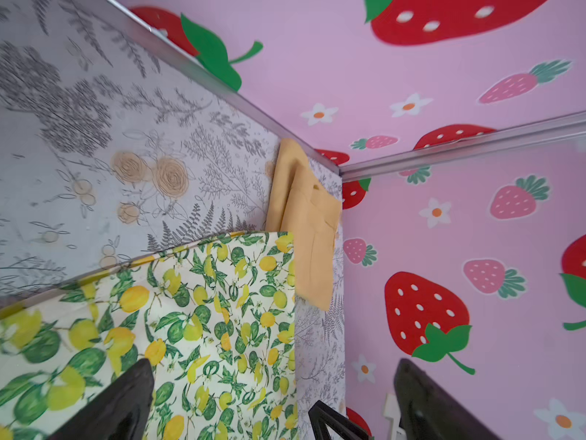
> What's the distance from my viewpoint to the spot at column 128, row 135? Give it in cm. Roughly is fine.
21
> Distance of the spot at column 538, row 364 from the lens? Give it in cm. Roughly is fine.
46
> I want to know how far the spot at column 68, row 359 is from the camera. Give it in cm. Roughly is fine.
17
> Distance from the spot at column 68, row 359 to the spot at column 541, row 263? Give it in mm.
675
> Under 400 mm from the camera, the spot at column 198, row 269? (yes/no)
Yes.
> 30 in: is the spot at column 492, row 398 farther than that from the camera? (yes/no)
No.
